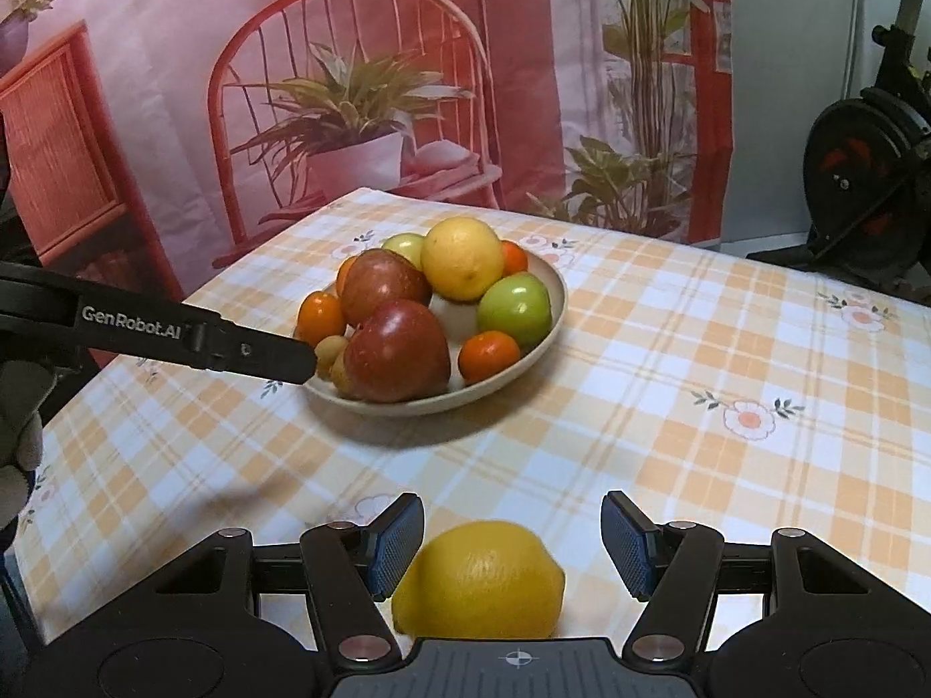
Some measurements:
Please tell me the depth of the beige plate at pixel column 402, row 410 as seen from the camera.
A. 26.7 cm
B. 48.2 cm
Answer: A. 26.7 cm
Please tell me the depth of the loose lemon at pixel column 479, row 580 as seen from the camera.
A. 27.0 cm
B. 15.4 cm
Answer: B. 15.4 cm
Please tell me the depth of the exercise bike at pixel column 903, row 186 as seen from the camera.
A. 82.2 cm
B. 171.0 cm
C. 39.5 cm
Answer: A. 82.2 cm
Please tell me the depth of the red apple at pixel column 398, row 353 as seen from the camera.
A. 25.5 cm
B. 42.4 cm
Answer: A. 25.5 cm
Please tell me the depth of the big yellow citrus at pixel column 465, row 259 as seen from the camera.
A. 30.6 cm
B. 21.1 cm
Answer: A. 30.6 cm
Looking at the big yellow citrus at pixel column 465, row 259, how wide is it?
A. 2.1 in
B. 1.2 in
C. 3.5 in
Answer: A. 2.1 in
